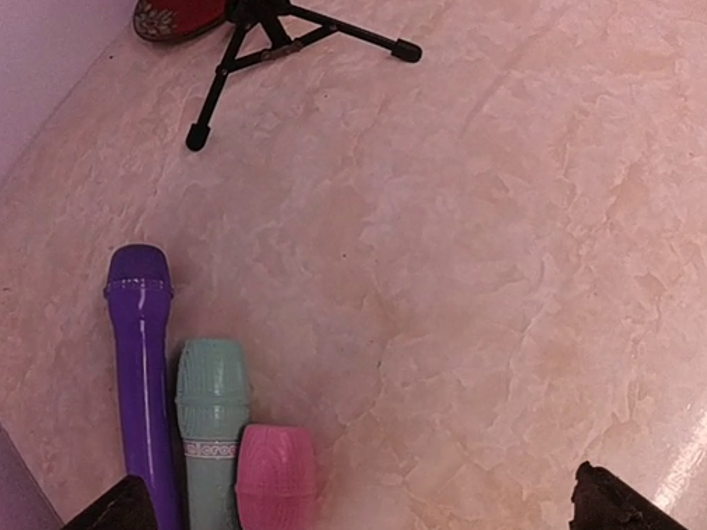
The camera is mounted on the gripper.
Compute the depth of pixel column 601, row 372 in camera coordinates. Give it in inches. Just the number.
Answer:
9.8
What depth would a depth sensor at the camera report for pixel column 696, row 77, in inches? Just the number.
Answer:
11.2
At what distance from the camera does pixel column 13, row 316 appear, in inches? Just the number.
Answer:
15.1
Could you estimate how far pixel column 468, row 371 is from the camera, in inches? Just the number.
Answer:
10.7
Need depth of pixel column 408, row 446 from the camera. Give it in inches. Just the number.
Answer:
10.5
Let me check the distance from pixel column 13, row 316 to pixel column 468, row 371. Give it in inches. Just the number.
Answer:
15.6
At what distance from the camera does pixel column 594, row 333 appear, in inches? Just the number.
Answer:
10.1
